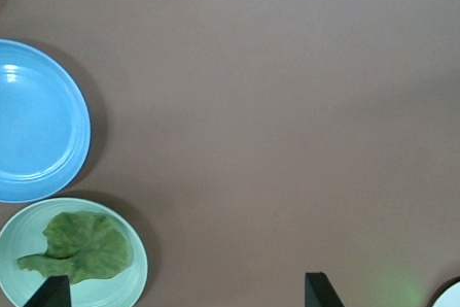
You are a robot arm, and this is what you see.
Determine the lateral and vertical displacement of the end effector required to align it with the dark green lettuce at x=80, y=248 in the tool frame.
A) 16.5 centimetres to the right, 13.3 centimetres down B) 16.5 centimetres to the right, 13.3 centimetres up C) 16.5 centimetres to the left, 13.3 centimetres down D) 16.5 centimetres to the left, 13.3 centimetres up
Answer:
C) 16.5 centimetres to the left, 13.3 centimetres down
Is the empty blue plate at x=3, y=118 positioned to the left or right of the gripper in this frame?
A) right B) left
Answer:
B) left
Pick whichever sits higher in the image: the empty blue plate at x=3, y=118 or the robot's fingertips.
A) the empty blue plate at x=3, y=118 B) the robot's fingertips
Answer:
A) the empty blue plate at x=3, y=118
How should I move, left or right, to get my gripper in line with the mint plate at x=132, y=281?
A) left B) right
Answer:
A) left
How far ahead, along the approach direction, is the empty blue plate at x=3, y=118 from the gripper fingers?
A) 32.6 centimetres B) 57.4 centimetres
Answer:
A) 32.6 centimetres
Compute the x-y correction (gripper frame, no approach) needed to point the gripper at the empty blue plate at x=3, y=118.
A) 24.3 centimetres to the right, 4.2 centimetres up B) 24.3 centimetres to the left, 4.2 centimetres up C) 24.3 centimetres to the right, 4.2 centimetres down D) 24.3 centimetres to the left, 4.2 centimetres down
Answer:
B) 24.3 centimetres to the left, 4.2 centimetres up
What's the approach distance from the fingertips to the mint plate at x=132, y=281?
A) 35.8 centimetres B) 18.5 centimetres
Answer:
A) 35.8 centimetres
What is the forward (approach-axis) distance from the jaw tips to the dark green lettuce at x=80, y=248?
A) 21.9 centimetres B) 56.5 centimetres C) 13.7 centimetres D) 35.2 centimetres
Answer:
D) 35.2 centimetres
